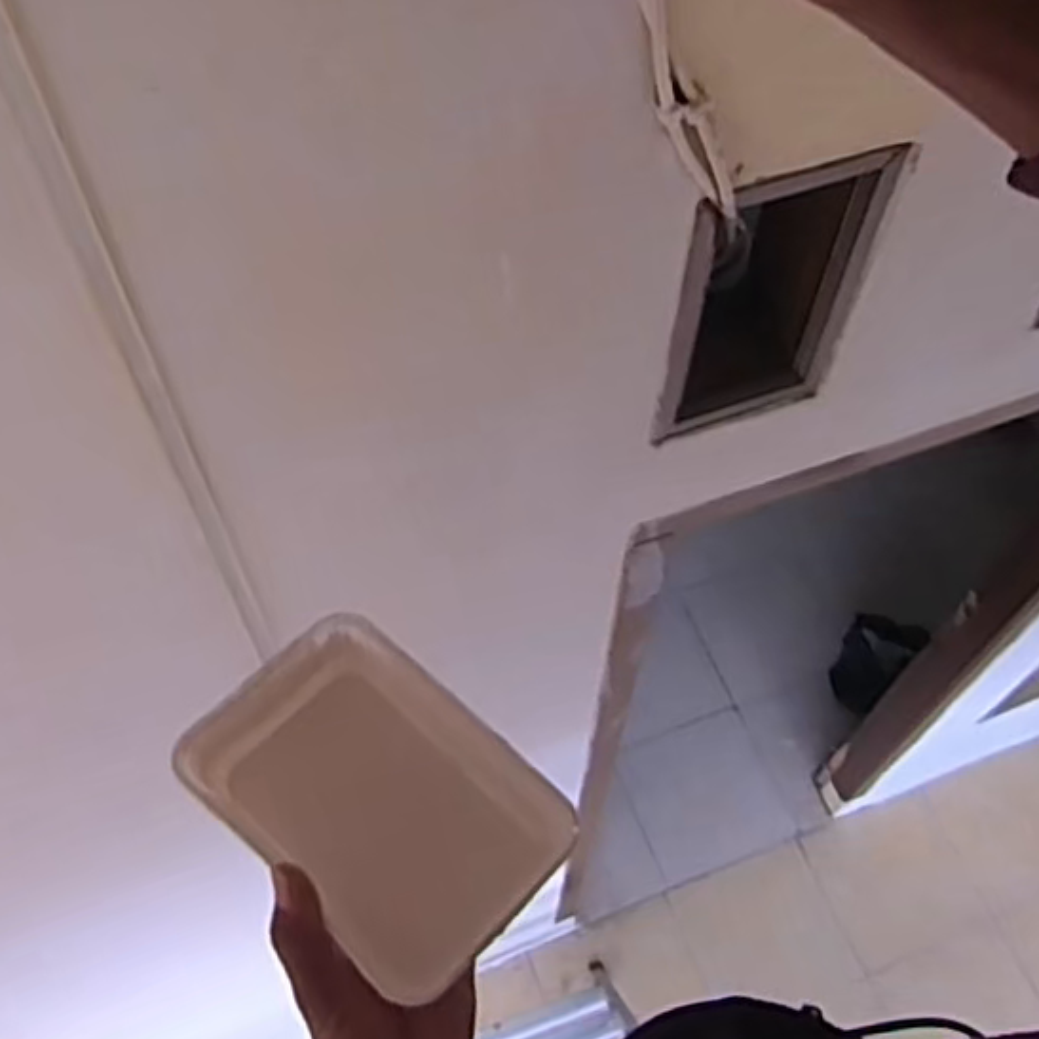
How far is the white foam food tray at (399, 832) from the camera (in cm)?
50.8
